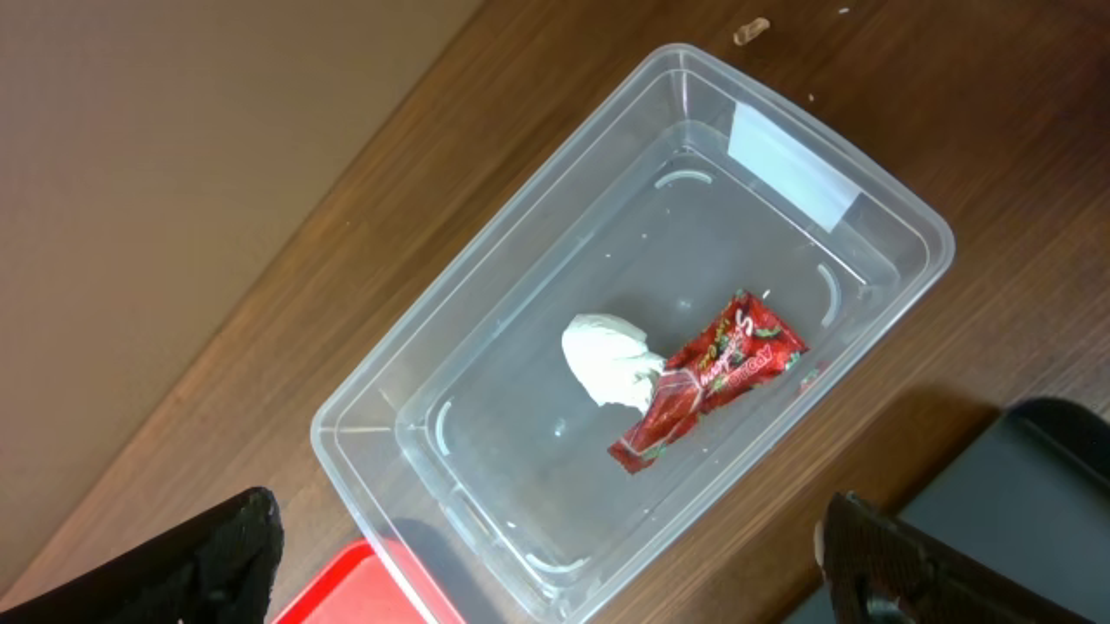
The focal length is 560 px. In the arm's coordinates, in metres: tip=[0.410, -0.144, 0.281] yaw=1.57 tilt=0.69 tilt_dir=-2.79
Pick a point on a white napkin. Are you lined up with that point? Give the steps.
White napkin: pixel (606, 361)
Spot straight below the gripper: (672, 452)
Gap right in the picture ≈ -0.036 m
Gap up in the picture ≈ 0.056 m
Picture right, in the arm's axes = (cos(yaw), sin(yaw)) = (cos(1.57), sin(1.57)) = (0.001, 1.000)
Picture up, in the arm's axes = (-sin(yaw), cos(yaw)) = (-1.000, 0.001)
Move = gap right · picture right + gap up · picture up = -0.036 · (0.001, 1.000) + 0.056 · (-1.000, 0.001) = (-0.056, -0.036) m
Target = tip + move = (0.410, -0.144) + (-0.056, -0.036) = (0.354, -0.180) m
Distance to move = √((-0.056)² + (-0.036)²) = 0.067 m
Lined up (within 0.02 m)? 0.067 ≥ 0.02, so no
